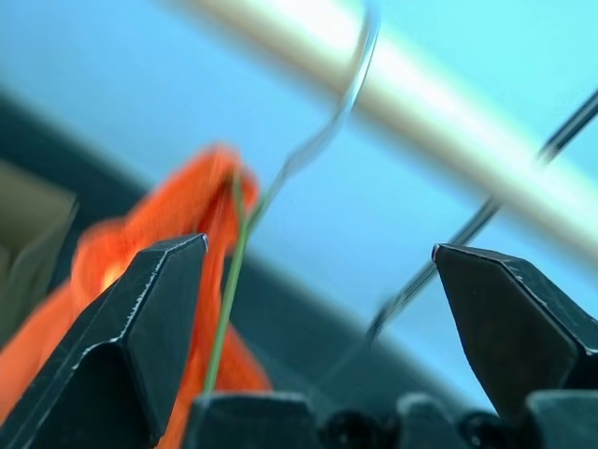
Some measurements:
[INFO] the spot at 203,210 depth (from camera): 153 mm
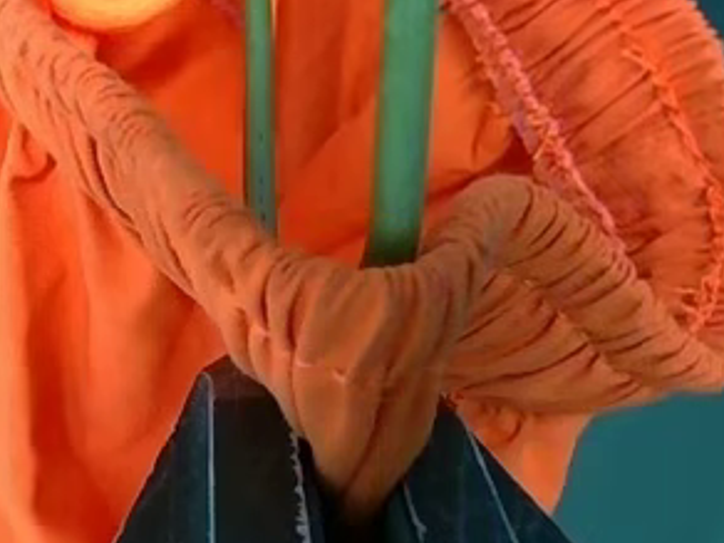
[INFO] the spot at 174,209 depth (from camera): 75 mm
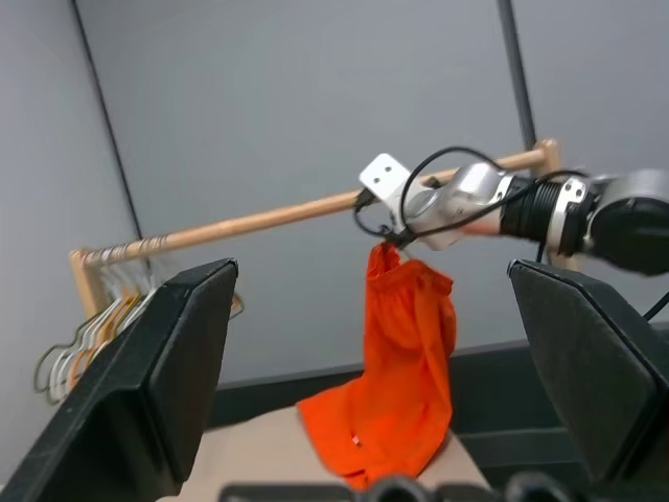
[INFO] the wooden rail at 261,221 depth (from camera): 651 mm
